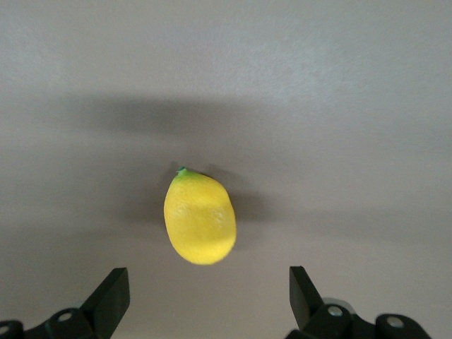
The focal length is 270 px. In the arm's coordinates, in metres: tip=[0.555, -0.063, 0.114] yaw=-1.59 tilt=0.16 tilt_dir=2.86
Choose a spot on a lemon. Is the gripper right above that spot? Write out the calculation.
Lemon: pixel (200, 217)
Where the gripper would land: (216, 223)
Gap right in the picture ≈ -0.013 m
Gap up in the picture ≈ 0.007 m
Picture right, in the arm's axes = (cos(yaw), sin(yaw)) = (cos(-1.59), sin(-1.59)) = (-0.019, -1.000)
Picture up, in the arm's axes = (-sin(yaw), cos(yaw)) = (1.000, -0.019)
Move = gap right × picture right + gap up × picture up = -0.013 × (-0.019, -1.000) + 0.007 × (1.000, -0.019) = (0.007, 0.013) m
Goal = tip + move = (0.555, -0.063) + (0.007, 0.013) = (0.562, -0.050) m
Length of the move = √(0.007² + 0.013²) = 0.015 m
Lined up (within 0.02 m)? 0.015 < 0.02, so yes
